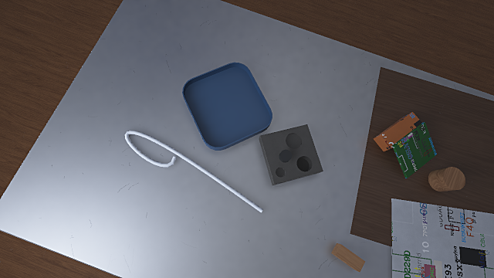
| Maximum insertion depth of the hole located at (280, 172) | 5 mm |
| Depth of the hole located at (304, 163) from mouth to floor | 20 mm |
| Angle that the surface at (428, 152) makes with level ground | 26° |
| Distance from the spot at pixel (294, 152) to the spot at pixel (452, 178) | 284 mm |
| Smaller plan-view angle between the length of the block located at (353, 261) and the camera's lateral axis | 35° |
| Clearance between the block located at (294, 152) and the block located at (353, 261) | 125 mm |
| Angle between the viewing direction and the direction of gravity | 16° |
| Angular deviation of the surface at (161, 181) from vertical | 90° |
